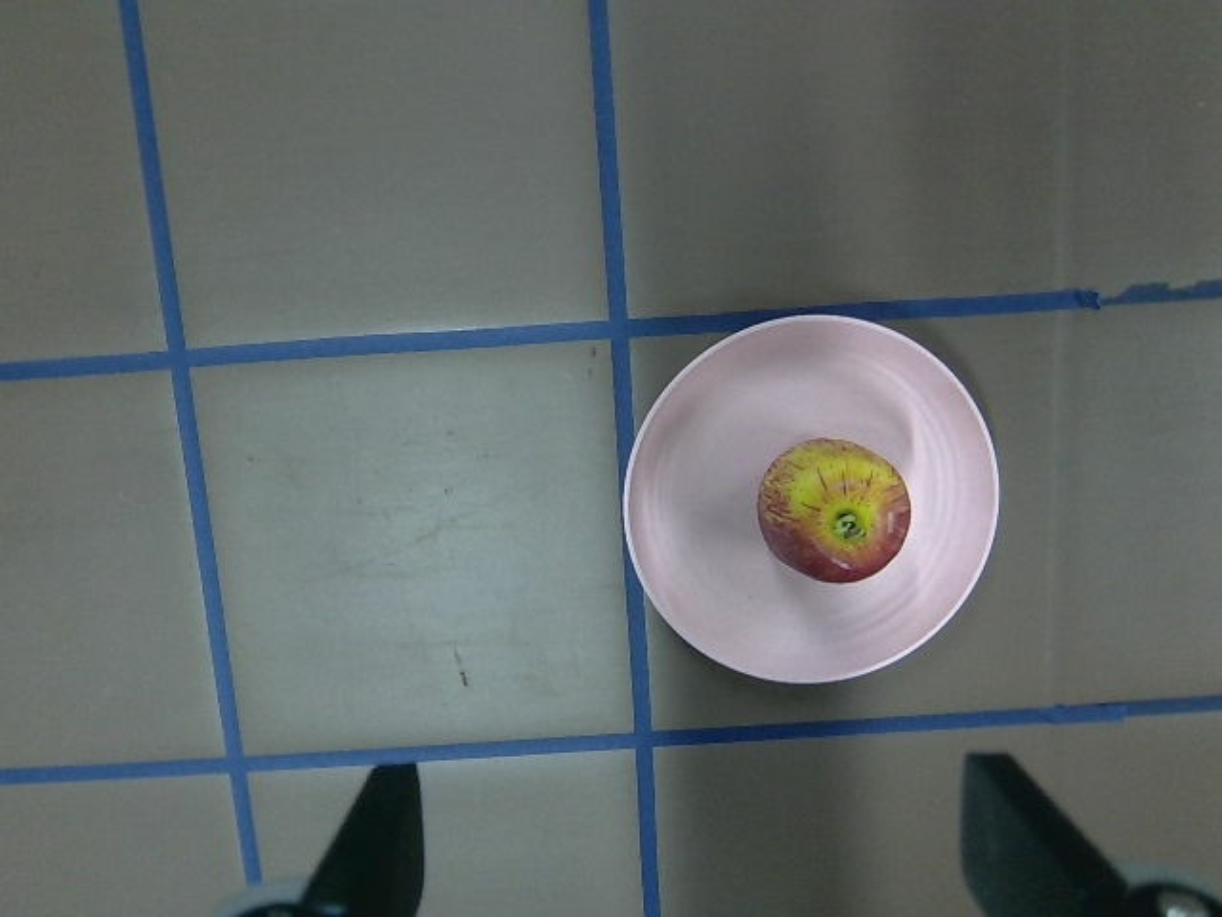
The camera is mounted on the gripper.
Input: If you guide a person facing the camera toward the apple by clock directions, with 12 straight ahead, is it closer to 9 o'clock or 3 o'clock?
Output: 9 o'clock
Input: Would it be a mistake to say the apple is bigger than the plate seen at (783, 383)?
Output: Yes
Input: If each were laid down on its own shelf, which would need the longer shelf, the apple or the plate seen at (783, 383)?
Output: The plate
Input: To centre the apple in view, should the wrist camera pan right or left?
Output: Right
